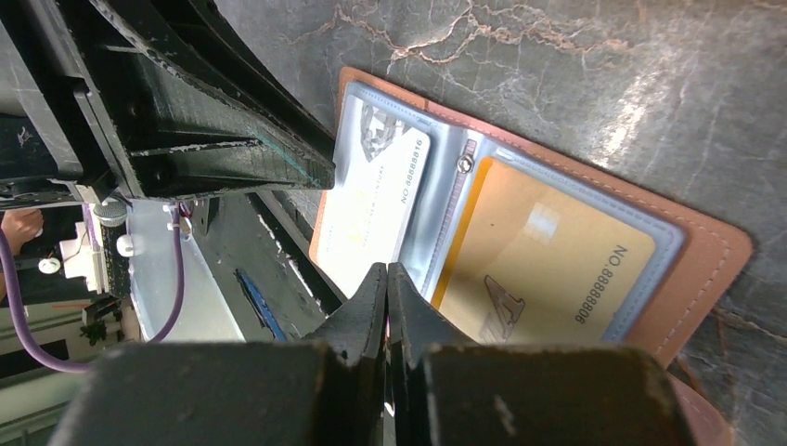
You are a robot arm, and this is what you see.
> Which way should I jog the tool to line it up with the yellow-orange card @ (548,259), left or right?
Should be right.
